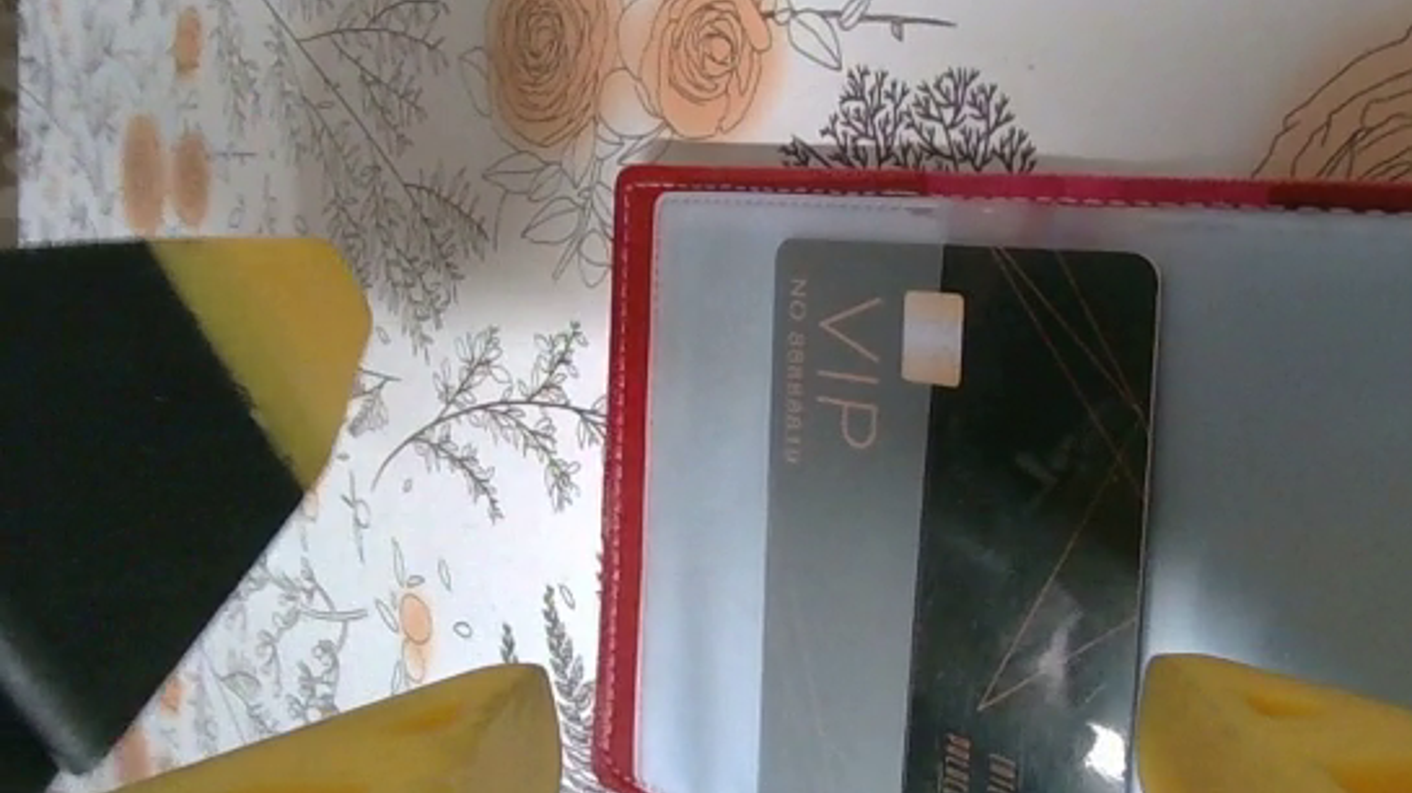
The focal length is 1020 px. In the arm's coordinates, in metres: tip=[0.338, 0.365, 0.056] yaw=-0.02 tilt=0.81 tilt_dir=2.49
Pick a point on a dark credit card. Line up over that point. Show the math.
Dark credit card: at (998, 584)
Going straight down, the gripper lands at: (1026, 623)
Error right in the picture ≈ -0.003 m
Error up in the picture ≈ 0.004 m
Picture right, in the arm's axes = (cos(yaw), sin(yaw)) = (cos(-0.02), sin(-0.02)) = (1.000, -0.020)
Picture up, in the arm's axes = (-sin(yaw), cos(yaw)) = (0.020, 1.000)
Move = error right * picture right + error up * picture up = -0.003 * (1.000, -0.020) + 0.004 * (0.020, 1.000) = (-0.003, 0.004) m
New position = tip + move = (0.338, 0.365) + (-0.003, 0.004) = (0.335, 0.369) m
Distance to move = sqrt((-0.003)^2 + 0.004^2) = 0.005 m
Lined up already (within 0.02 m)? 0.005 < 0.02, so yes
